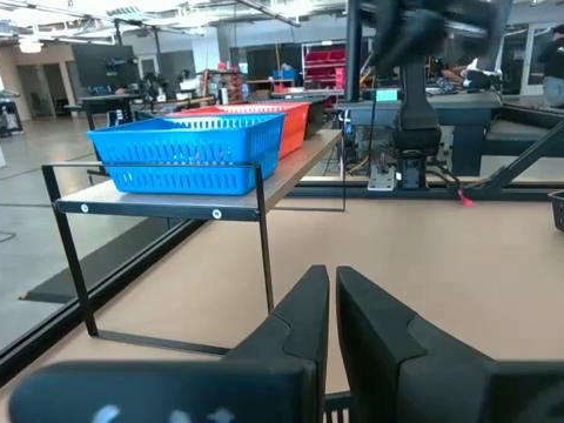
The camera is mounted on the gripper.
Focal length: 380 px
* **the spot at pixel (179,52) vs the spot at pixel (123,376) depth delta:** 3243 mm
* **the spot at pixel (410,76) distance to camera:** 634 mm
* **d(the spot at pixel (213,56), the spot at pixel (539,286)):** 3360 mm
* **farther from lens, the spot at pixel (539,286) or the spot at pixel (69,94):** The spot at pixel (69,94)
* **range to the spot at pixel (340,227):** 484 mm
